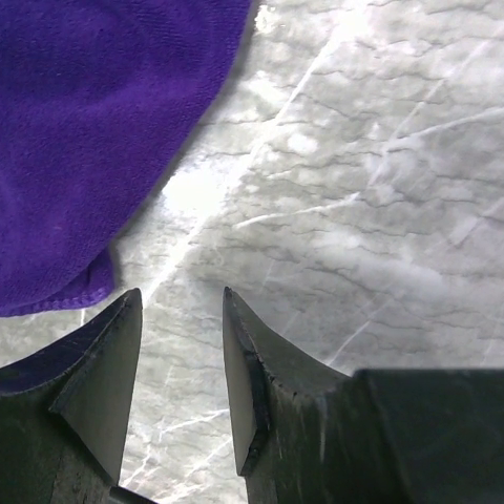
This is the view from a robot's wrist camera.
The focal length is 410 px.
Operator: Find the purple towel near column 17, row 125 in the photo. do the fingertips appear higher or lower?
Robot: Lower
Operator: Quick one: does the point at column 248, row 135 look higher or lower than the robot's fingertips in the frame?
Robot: Higher
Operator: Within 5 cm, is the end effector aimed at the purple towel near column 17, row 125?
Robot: No
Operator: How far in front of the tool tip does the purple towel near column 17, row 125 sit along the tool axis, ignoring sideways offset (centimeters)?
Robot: ~6.3 cm
